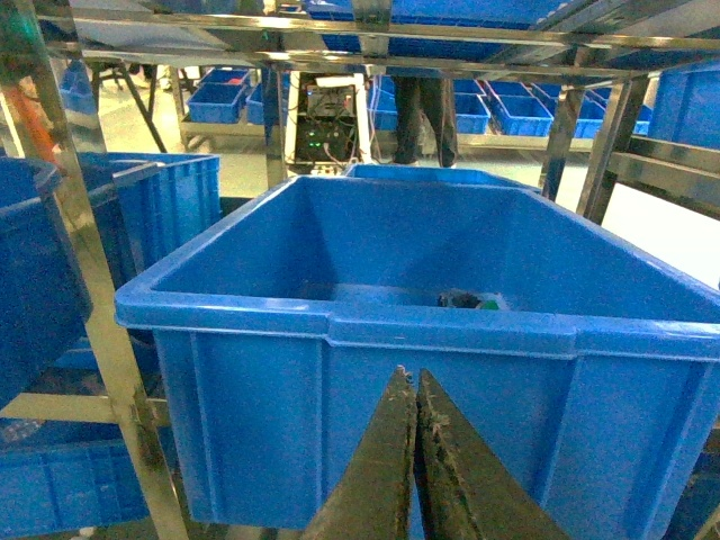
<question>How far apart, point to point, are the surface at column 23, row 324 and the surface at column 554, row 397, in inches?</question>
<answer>17.6 inches</answer>
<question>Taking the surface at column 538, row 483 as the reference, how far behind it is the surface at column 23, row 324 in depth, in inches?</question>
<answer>5.8 inches</answer>
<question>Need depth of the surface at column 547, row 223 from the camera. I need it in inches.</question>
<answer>21.5 inches</answer>
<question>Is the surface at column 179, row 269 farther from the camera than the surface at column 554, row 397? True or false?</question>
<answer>true</answer>
